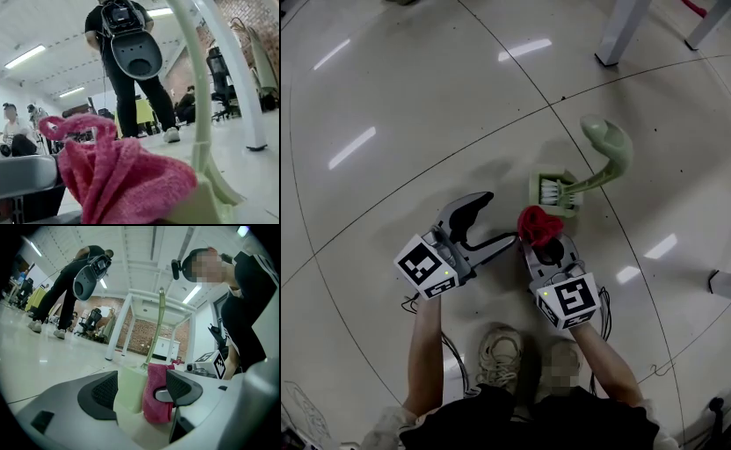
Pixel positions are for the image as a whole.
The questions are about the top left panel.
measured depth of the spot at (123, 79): 124.4 cm
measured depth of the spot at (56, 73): 462.4 cm
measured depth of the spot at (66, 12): 259.1 cm
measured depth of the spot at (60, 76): 488.1 cm
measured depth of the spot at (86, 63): 484.3 cm
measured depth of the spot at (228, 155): 44.9 cm
